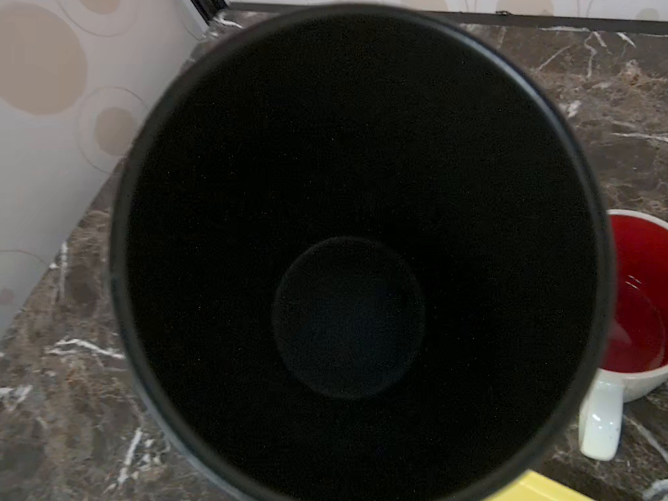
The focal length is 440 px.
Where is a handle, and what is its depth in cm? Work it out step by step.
Position in the image: (602, 405)
Edge pixels: (595, 458), (606, 372)
Size in pixels = √((606 − 595)² + (458 − 372)²) = 87 px
Real size ≈ 4.3 cm
Distance from the camera = focal length × real size / size in pixels = 440 × 4.3 / 87 = 21.7 cm
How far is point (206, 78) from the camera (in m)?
0.082
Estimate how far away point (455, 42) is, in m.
0.088
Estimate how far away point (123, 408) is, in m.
0.378
